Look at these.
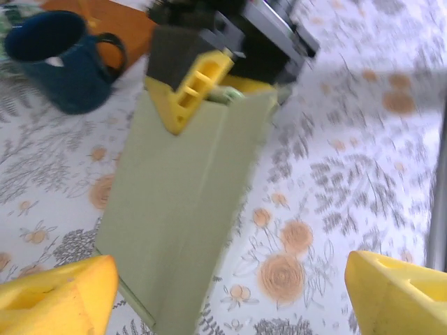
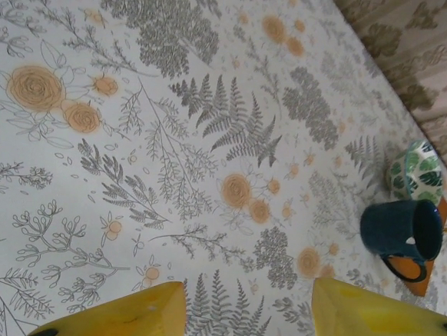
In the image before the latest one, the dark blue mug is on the left.
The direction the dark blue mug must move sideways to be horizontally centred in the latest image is left.
